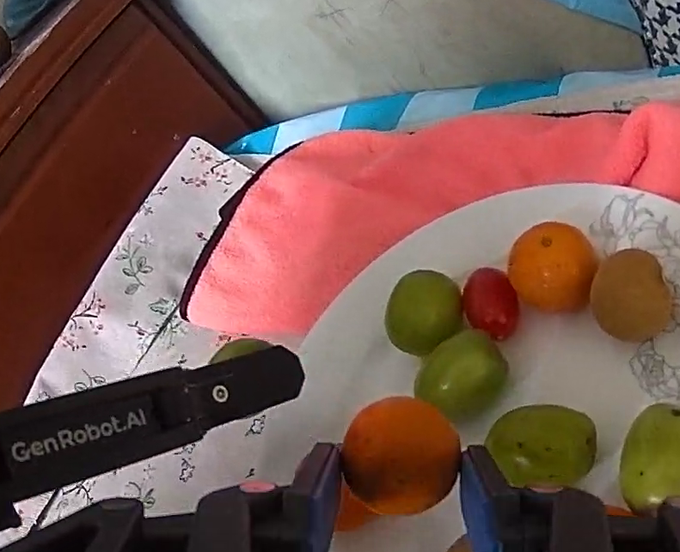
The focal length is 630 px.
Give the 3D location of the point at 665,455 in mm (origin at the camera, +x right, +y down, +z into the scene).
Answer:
(86, 47, 149)

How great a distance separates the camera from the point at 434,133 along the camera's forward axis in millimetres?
307

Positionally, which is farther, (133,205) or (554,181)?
(133,205)

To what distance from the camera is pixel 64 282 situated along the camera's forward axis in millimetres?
422

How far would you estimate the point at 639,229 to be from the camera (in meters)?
0.217

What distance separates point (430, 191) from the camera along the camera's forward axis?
11.55 inches

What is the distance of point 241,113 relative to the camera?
52.2 centimetres

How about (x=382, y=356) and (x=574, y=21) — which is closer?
(x=382, y=356)

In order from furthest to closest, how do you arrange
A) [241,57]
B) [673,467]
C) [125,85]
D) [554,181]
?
[241,57]
[125,85]
[554,181]
[673,467]

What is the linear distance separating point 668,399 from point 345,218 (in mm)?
176

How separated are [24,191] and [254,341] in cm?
21.7

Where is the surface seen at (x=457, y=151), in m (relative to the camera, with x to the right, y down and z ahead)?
(0.054, -0.059, 0.292)

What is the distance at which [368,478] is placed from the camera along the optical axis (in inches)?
5.08

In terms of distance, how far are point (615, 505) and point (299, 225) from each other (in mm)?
209

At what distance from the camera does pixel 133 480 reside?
0.325m

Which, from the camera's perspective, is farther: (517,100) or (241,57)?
(241,57)

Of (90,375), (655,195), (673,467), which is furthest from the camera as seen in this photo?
(90,375)

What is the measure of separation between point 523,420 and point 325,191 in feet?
0.581

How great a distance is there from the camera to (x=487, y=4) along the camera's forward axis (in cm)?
32.1

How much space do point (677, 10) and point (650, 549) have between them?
40.1 centimetres

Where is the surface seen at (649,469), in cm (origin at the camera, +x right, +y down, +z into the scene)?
(8.2, 5.1, 15.0)

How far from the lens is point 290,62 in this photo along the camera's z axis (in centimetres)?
45.9

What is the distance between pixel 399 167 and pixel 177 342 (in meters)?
0.178
